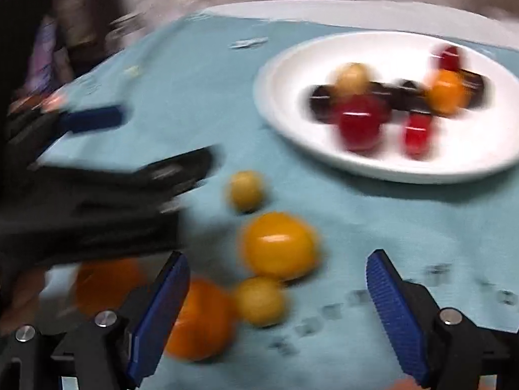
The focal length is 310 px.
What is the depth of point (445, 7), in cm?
48.6
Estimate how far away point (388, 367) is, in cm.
11.8
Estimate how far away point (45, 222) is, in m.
0.082
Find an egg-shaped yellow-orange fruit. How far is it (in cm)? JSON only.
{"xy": [278, 246], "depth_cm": 15.1}
